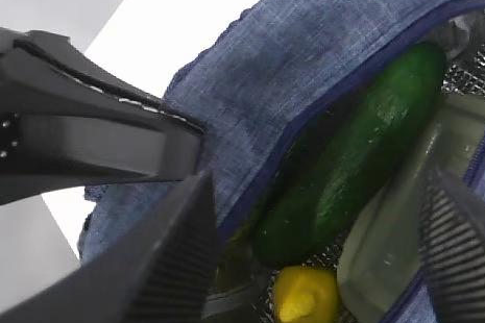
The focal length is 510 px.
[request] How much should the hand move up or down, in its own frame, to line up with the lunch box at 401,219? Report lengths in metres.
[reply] 0.065 m down
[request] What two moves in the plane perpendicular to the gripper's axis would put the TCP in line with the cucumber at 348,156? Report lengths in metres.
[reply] 0.016 m to the right; 0.038 m down
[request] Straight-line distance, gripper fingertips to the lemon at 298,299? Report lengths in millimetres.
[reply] 133 mm
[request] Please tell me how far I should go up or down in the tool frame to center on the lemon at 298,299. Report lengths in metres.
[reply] 0.107 m down
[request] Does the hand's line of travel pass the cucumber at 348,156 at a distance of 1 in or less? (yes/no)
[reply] No
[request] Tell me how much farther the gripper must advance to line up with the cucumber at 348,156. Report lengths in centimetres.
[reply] 8.8 cm
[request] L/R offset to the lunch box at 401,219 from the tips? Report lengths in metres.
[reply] 0.039 m to the right
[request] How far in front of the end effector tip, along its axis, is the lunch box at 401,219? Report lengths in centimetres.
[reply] 8.0 cm
